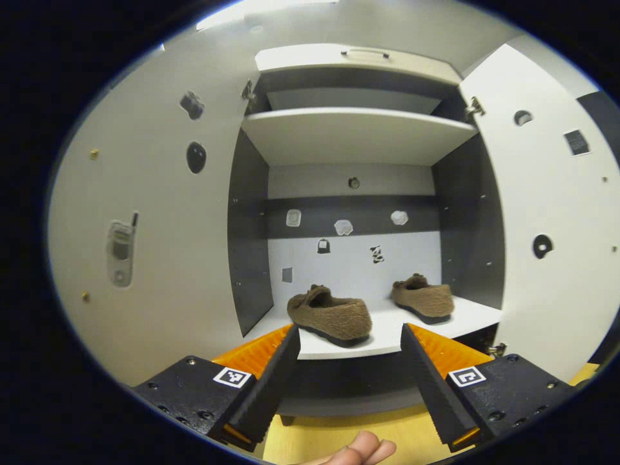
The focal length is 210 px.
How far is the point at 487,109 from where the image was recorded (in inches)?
8.69

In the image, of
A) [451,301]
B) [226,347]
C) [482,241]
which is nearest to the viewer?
[226,347]

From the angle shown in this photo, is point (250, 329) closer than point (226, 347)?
No

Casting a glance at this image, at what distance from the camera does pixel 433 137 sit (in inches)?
14.01

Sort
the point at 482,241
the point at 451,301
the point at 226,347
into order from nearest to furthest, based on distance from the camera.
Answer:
the point at 226,347 < the point at 451,301 < the point at 482,241

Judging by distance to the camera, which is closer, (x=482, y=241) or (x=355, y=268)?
(x=482, y=241)

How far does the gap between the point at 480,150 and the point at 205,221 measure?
50.4 cm

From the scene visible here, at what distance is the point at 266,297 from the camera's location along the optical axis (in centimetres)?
47.5

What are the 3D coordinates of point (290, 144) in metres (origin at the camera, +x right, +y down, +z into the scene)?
(-0.052, -0.227, 0.434)

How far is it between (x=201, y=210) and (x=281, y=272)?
0.350 meters

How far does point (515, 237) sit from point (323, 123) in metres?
0.428

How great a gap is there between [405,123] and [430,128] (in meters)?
0.059

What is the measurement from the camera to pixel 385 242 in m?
0.509

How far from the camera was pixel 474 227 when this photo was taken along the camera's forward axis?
344mm

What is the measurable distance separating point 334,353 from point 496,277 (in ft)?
1.108

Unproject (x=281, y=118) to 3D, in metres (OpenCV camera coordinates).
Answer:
(-0.065, -0.239, 0.330)

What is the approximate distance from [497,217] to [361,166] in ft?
1.233

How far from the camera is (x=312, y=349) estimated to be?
0.262 metres

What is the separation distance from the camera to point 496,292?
10.15 inches

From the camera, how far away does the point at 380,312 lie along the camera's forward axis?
40.2 centimetres

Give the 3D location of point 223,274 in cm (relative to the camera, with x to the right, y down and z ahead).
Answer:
(-11.5, 6.0, 24.9)

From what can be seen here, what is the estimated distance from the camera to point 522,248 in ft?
0.657
